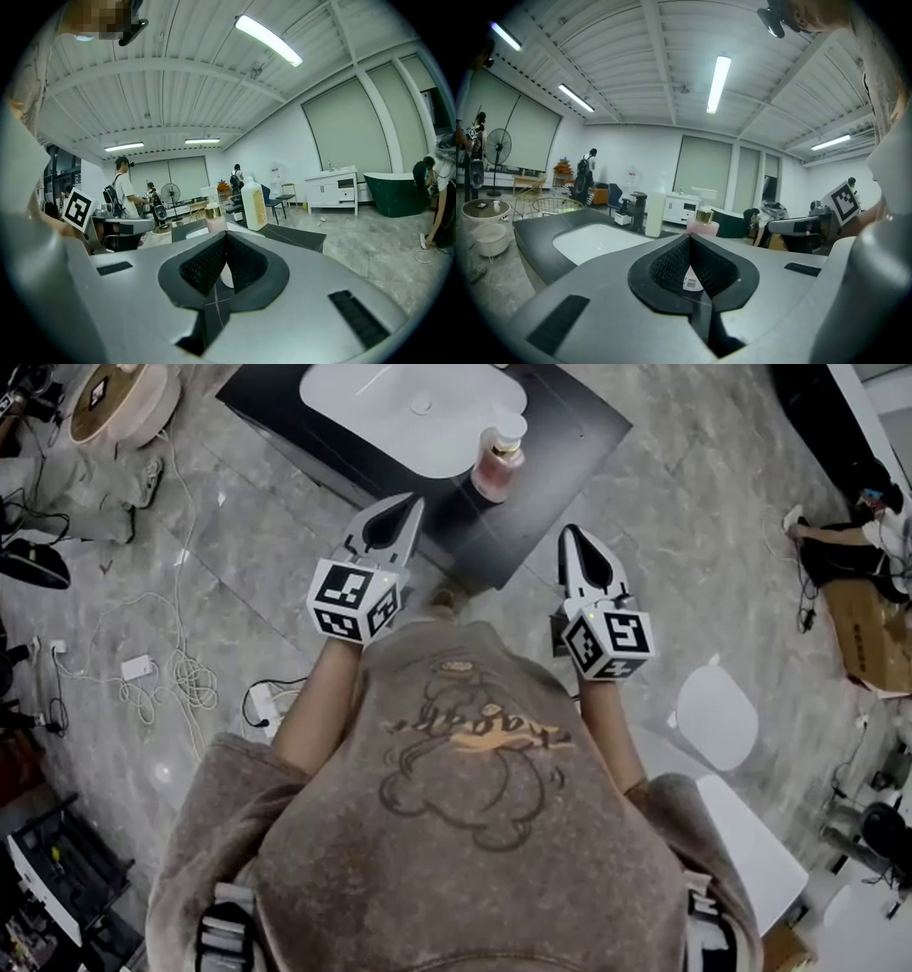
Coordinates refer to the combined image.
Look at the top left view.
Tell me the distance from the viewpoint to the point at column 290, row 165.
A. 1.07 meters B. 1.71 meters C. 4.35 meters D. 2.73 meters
D
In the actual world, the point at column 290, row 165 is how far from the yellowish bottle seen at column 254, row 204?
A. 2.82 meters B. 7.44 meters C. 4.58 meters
A
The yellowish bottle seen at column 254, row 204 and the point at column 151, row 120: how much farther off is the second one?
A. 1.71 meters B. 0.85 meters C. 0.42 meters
A
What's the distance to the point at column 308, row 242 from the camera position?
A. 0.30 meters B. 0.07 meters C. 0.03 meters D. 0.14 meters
A
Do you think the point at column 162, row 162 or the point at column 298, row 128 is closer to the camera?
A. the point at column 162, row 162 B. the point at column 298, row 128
B
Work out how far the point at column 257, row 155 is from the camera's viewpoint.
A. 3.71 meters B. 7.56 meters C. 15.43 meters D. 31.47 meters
A
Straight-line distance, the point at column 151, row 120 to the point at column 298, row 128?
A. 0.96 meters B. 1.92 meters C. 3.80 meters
C
